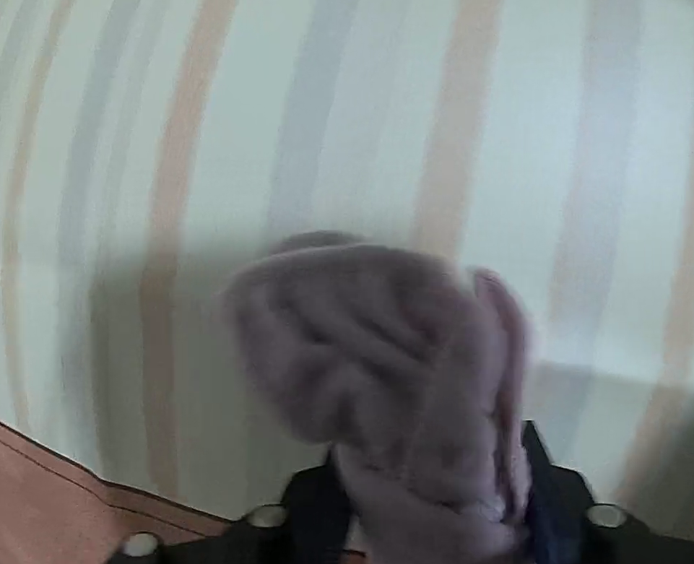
Looking at this photo, what's the depth of the striped bedsheet @ (502, 113)? Measure in cm. Digits only. 11.3
Depth to the bunched mauve cloth @ (387, 373), please. Measure in cm. Digits only. 9.1
what depth is the surface at (624, 288) at
Measure in cm. Digits only. 11.1
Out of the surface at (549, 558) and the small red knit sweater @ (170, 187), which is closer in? not found
What's the camera depth reading for the surface at (206, 32)? Measure in cm. Digits only. 12.7
